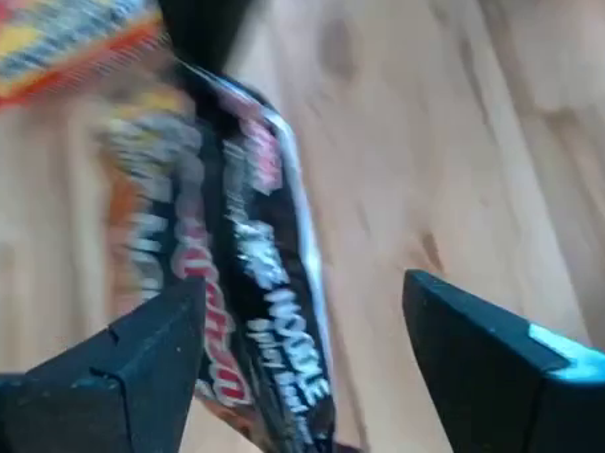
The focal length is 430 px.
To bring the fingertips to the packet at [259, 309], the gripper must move 1.3 cm left, 0.8 cm down and 0.2 cm forward.
